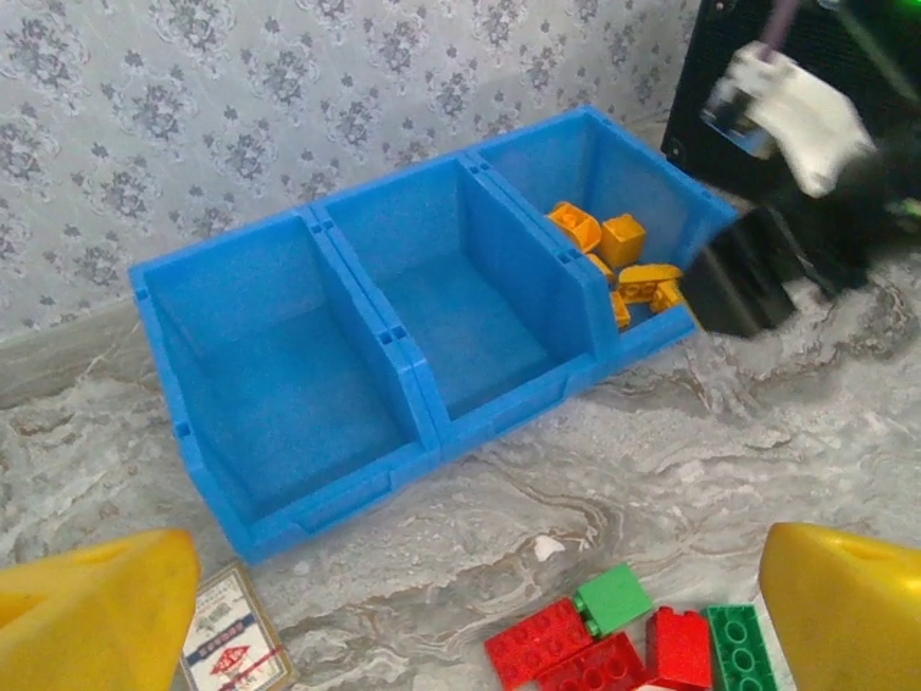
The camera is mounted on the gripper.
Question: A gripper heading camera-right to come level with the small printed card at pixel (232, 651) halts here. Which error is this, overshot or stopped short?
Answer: overshot

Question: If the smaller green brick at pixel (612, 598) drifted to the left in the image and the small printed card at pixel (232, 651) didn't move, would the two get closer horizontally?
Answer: yes

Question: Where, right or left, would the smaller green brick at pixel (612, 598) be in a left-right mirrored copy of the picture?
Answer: left

